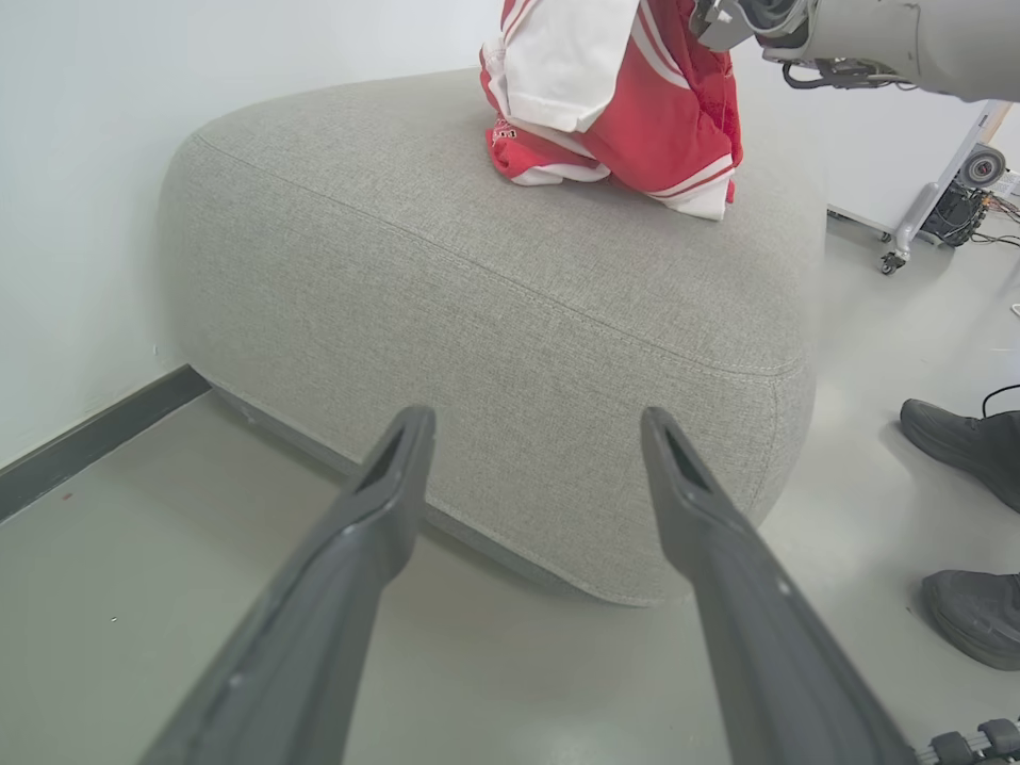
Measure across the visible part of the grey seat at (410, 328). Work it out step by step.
Real span ~ 54.8 cm
Endpoints: (167, 314), (817, 352)
Span in the image = sqrt((817 - 167)**2 + (352 - 314)**2) = 651 px
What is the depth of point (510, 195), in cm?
38.3
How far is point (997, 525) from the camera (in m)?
0.771
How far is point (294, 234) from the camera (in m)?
0.373
